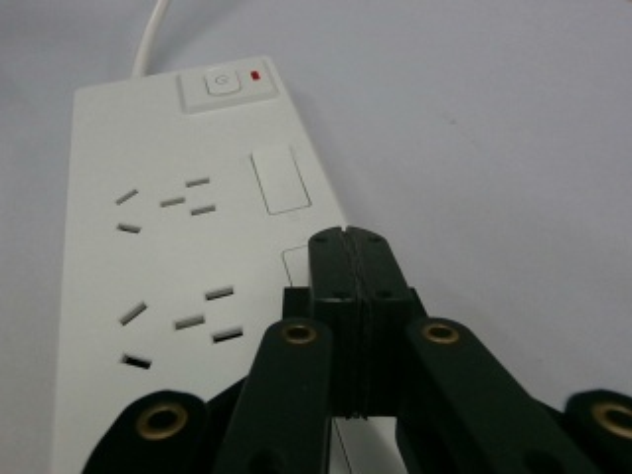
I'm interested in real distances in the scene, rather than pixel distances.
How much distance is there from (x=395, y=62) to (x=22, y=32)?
8.70 inches

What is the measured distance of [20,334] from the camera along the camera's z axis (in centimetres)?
13.5

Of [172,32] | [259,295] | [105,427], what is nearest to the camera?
[105,427]

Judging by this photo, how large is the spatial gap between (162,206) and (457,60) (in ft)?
0.577

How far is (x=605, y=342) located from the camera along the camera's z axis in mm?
133

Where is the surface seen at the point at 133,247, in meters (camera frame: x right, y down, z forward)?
(-0.054, 0.003, 0.126)

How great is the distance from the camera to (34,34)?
249mm

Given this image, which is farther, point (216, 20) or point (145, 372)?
point (216, 20)

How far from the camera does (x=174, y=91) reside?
6.77 inches

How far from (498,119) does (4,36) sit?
0.280 m

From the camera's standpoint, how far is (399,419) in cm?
7.6

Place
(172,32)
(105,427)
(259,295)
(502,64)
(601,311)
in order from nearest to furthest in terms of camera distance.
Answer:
1. (105,427)
2. (259,295)
3. (601,311)
4. (502,64)
5. (172,32)

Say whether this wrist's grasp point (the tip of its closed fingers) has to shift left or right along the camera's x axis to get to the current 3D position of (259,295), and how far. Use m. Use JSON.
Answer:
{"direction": "left", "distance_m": 0.022}

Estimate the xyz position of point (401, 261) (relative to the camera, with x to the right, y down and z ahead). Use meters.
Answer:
(0.030, 0.009, 0.151)

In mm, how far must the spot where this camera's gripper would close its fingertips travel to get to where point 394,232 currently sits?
53

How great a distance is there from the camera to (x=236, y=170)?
0.145m

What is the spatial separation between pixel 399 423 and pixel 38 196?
6.54 inches

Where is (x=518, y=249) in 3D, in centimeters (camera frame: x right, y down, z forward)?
(7.2, 0.5, 15.5)

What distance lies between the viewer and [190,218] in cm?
13.3

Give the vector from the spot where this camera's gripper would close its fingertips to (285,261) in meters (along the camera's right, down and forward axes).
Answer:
(-0.015, 0.001, 0.010)

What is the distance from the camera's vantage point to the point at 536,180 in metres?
0.175

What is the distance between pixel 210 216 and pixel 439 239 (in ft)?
0.268

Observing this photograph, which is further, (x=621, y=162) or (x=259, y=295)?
(x=621, y=162)

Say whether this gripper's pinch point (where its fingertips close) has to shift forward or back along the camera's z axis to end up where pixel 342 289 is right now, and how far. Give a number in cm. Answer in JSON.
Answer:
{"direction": "back", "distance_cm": 3.3}

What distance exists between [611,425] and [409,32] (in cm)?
23.9

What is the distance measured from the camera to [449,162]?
0.182 meters

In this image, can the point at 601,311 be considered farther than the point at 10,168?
No
